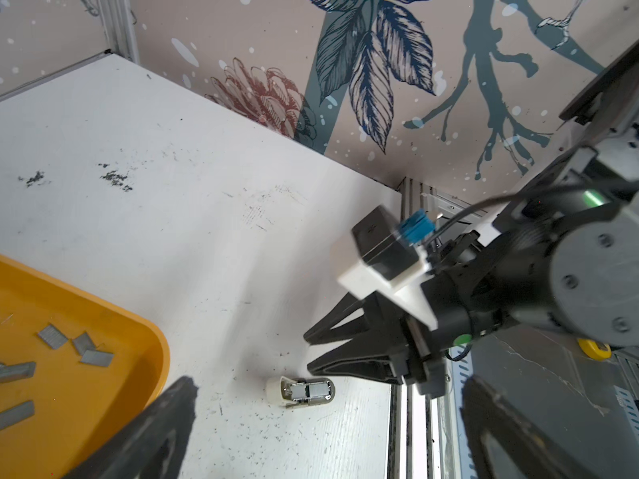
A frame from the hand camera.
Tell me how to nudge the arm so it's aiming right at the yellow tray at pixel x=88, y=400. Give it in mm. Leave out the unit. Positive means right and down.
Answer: (-236, 171)
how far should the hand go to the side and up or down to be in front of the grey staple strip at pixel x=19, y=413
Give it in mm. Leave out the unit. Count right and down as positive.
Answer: (-280, 161)
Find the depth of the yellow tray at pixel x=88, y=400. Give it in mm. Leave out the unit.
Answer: 268
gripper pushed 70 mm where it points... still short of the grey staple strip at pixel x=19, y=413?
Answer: yes
